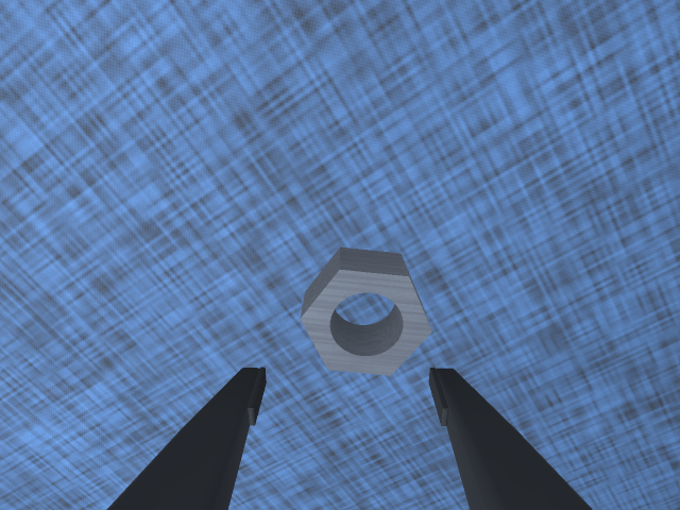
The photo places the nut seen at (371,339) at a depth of 153 mm.
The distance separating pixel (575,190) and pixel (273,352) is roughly 126 mm.
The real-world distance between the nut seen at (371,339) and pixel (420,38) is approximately 100 mm.
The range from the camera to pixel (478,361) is 169 mm.
